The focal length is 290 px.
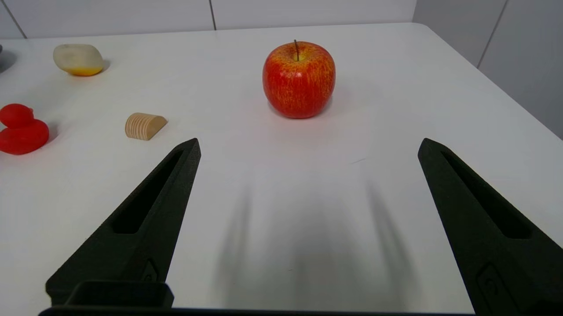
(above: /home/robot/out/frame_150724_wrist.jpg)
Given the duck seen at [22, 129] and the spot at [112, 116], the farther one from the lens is the spot at [112, 116].
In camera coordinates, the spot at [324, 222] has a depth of 8.3 inches.
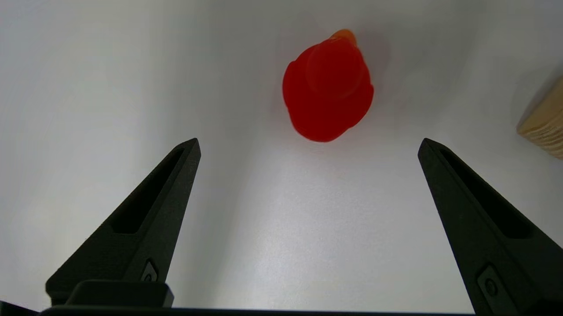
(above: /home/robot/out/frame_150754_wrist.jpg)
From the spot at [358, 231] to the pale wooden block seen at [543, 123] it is 4.6 inches.
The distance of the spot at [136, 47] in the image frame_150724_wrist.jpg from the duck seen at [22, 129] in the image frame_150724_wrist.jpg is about 12.3 inches.
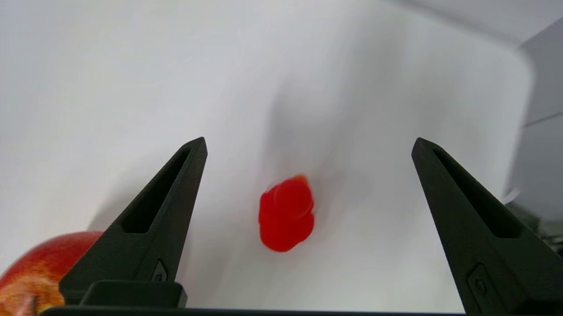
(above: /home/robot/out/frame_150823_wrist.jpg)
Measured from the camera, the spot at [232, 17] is 10.6 inches away.
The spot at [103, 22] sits 10.2 inches from the camera.
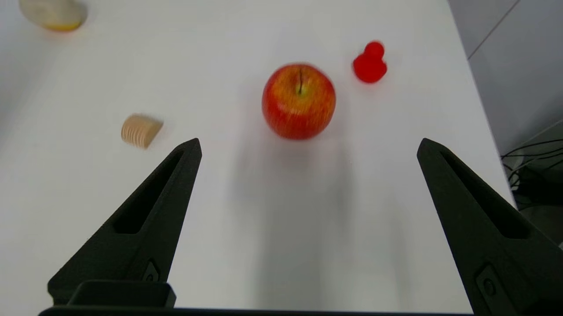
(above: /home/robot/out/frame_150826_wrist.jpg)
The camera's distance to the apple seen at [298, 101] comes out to 11.2 inches.
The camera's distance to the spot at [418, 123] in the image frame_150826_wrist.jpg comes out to 14.4 inches.
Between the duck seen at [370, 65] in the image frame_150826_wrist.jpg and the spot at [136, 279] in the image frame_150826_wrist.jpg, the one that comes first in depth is the spot at [136, 279] in the image frame_150826_wrist.jpg.
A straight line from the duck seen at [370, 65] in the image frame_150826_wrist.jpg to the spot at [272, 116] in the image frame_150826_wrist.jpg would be 6.4 inches long.
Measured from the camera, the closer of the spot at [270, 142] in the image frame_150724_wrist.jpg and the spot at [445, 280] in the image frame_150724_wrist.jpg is the spot at [445, 280] in the image frame_150724_wrist.jpg.
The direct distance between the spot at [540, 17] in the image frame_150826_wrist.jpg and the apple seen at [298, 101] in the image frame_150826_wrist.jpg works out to 28.6 inches.
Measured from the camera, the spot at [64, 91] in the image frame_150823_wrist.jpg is 9.5 inches away.
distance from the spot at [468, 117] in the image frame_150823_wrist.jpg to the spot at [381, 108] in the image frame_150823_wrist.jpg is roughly 3.3 inches
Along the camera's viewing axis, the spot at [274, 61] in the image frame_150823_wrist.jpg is 10.3 inches out.
